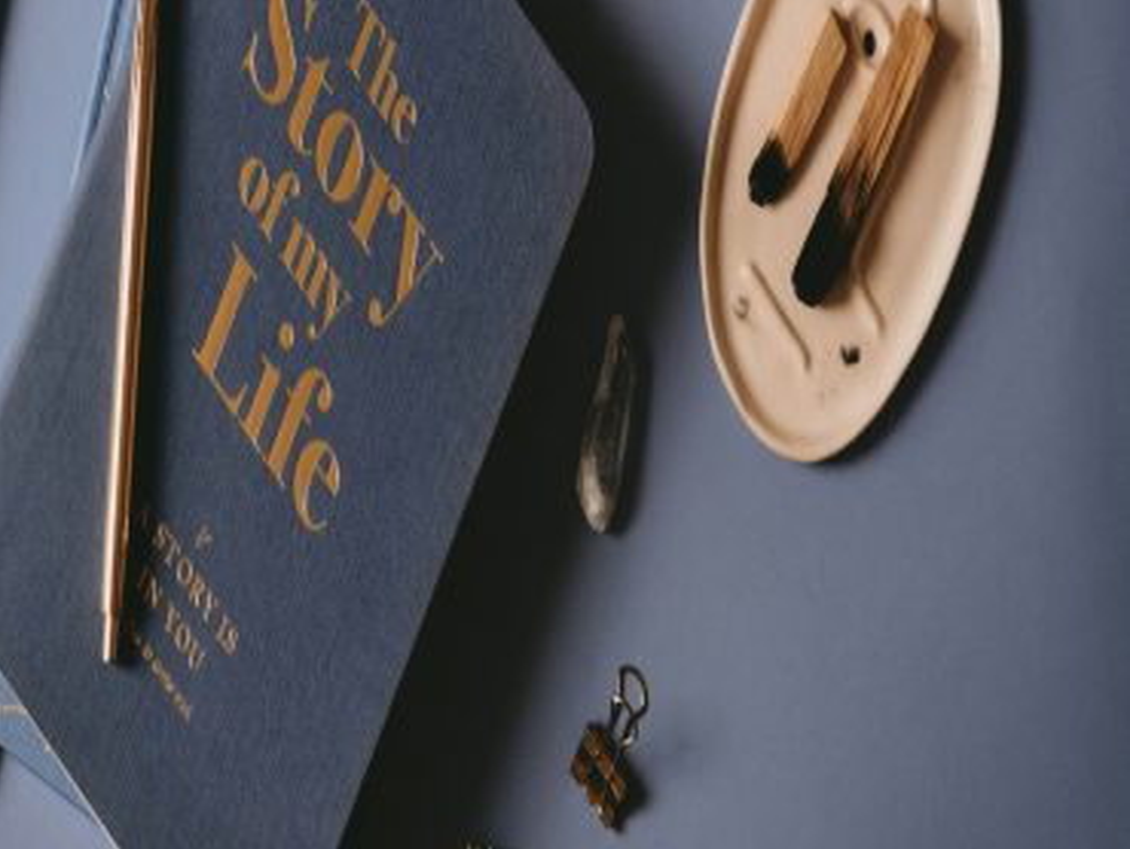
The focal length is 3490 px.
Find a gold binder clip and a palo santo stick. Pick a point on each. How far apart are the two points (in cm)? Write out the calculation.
Gold binder clip: pixel (612, 749), depth ~ 66.5 cm
Palo santo stick: pixel (862, 160), depth ~ 64.8 cm
Difference across the image ~ 12.1 cm
Depth difference = 66.5 - 64.8 = 1.7 cm
Straight-line distance = sqrt(difference across the image**2 + depth difference**2) = sqrt(12.1**2 + 1.7**2) = 12.2 cm
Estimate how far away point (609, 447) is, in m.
0.672
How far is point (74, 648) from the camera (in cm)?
65.1
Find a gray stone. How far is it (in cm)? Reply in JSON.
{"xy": [609, 429], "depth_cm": 67.2}
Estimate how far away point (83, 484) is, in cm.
65.2
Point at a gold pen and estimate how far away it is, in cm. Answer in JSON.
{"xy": [132, 300], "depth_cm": 65.1}
